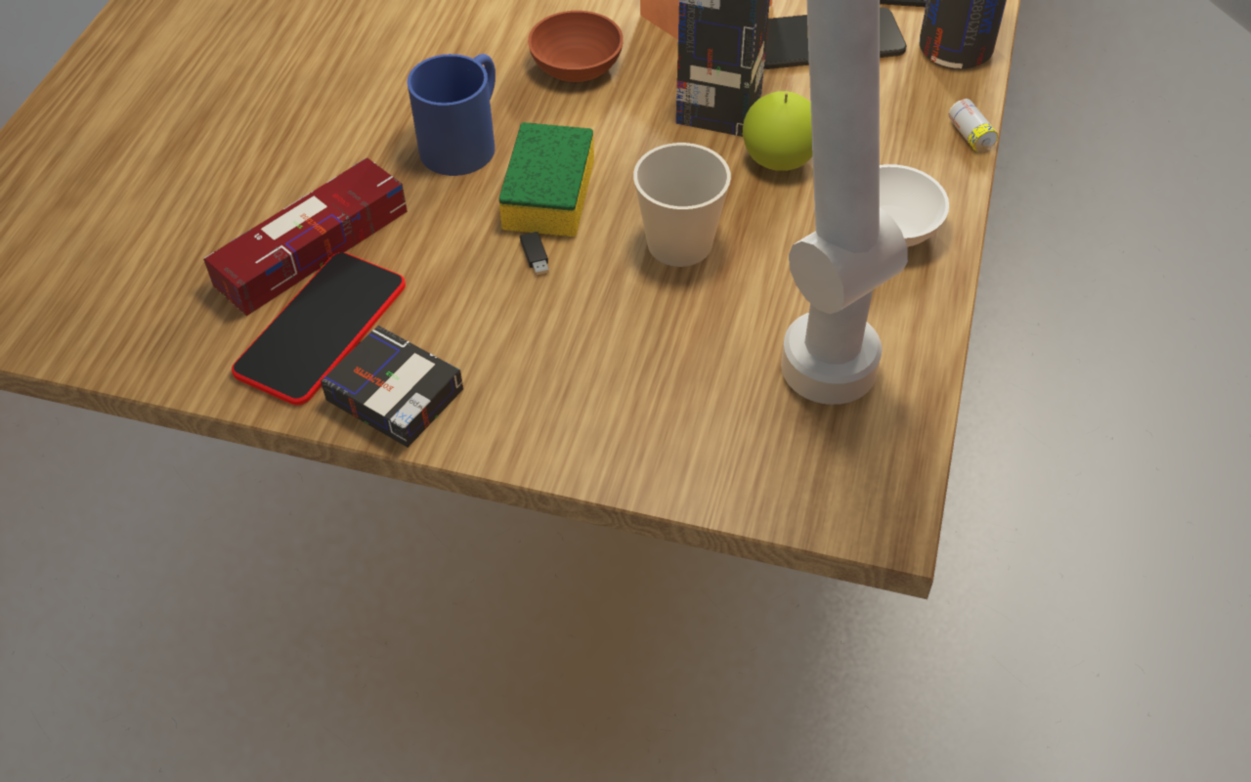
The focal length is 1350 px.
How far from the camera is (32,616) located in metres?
1.689

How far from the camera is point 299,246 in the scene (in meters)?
1.171

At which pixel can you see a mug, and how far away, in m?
[455,124], 1.232 m

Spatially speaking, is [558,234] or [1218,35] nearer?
[558,234]

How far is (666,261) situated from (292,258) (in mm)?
327

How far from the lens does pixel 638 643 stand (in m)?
1.659

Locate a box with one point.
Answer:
[305,236]

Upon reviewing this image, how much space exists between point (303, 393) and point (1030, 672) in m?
0.979

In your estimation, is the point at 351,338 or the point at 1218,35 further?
the point at 1218,35

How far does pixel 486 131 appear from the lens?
1.262 metres

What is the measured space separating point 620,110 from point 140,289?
48.6 cm

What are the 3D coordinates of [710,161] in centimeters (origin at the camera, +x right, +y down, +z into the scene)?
(7.4, -20.1, 118.1)

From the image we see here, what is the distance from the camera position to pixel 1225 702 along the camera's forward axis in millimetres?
1604

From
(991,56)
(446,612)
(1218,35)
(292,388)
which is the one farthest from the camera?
(1218,35)

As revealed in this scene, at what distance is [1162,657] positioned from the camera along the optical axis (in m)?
1.641

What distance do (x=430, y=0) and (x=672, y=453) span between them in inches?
25.63

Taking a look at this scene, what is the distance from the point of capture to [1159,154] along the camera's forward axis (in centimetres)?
220.2

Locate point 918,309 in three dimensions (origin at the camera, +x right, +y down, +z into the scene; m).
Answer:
(0.254, -0.071, 1.170)

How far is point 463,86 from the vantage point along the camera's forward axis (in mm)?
1283
